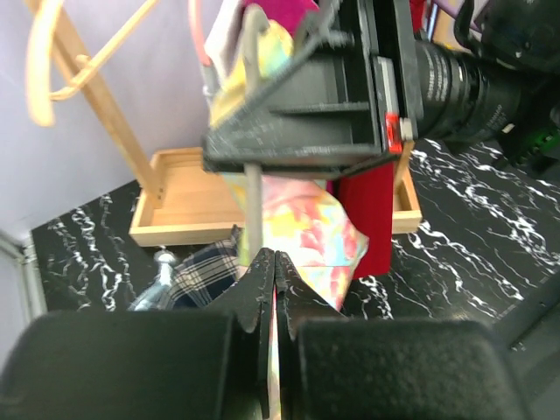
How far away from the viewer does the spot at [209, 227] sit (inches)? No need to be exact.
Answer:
Approximately 26 inches.
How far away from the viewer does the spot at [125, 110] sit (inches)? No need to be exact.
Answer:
Approximately 28 inches.
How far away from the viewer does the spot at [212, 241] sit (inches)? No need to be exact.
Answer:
Approximately 27 inches.
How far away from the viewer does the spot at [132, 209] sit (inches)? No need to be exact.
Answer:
Approximately 31 inches.
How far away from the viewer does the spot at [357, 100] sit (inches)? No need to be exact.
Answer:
Approximately 7 inches.
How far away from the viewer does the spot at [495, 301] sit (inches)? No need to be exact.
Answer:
Approximately 23 inches.
